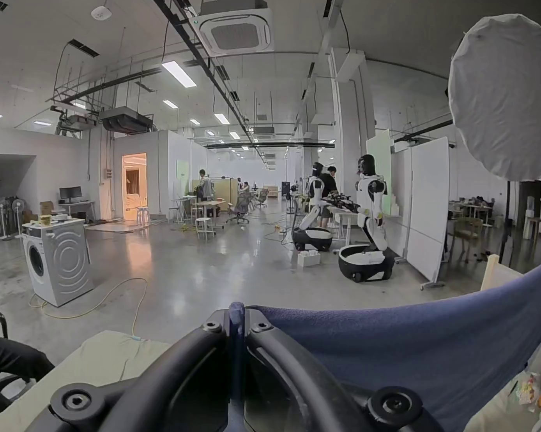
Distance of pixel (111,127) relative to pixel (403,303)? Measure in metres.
7.78
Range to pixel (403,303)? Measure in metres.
2.00
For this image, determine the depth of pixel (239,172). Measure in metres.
7.07
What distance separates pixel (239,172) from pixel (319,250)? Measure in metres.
4.28
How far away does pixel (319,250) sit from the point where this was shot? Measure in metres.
3.77
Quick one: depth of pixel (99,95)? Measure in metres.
4.81
